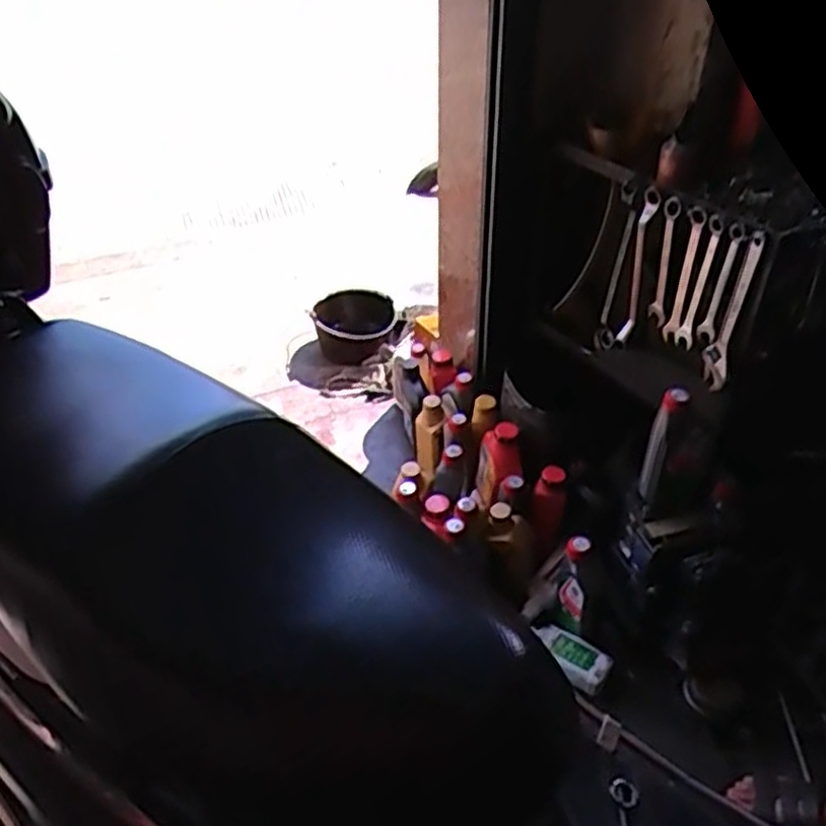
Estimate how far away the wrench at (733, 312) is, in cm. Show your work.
Opposite edges: (756, 229), (709, 389)
Real size across the view ≈ 28.6 cm
Size in pixels = √((756 - 709)² + (389 - 229)²) = 167 px
Focal length ≈ 780 px
Depth = focal length · real size / size in pixels = 780 · 28.6 / 167 = 133.6 cm
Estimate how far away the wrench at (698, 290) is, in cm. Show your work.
Opposite edges: (718, 213), (681, 347)
Real size across the view ≈ 24.5 cm
Size in pixels = √((718 - 681)² + (347 - 213)²) = 139 px
Depth = focal length · real size / size in pixels = 780 · 24.5 / 139 = 137.5 cm
